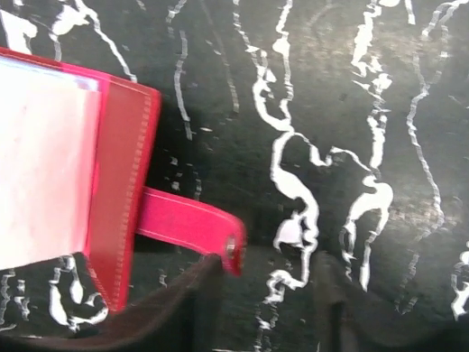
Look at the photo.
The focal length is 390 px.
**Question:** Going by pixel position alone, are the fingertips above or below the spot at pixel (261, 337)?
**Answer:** above

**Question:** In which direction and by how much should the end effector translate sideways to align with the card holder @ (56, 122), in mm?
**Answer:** left: 102 mm

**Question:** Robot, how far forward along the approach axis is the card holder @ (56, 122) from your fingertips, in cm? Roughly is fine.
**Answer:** about 7 cm

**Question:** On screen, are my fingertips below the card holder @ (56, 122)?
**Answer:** yes

